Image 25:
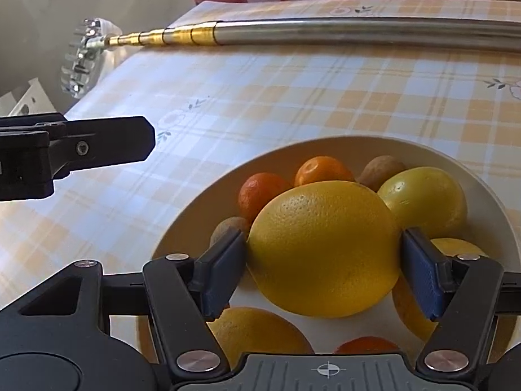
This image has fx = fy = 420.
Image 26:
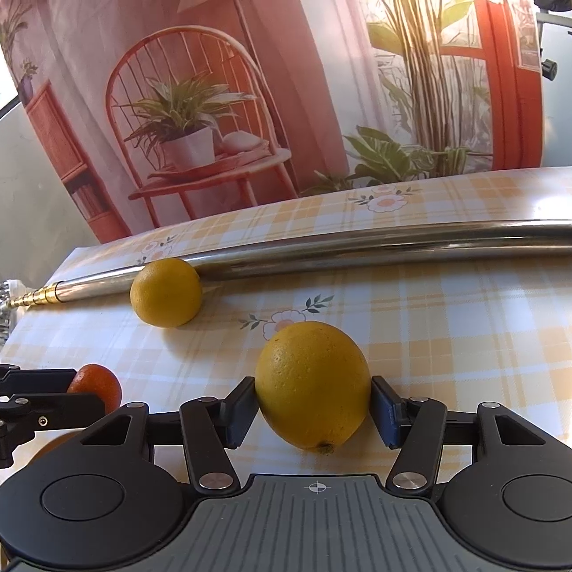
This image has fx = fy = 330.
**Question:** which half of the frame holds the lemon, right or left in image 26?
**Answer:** Left

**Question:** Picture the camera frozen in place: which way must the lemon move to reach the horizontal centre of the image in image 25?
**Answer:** Left

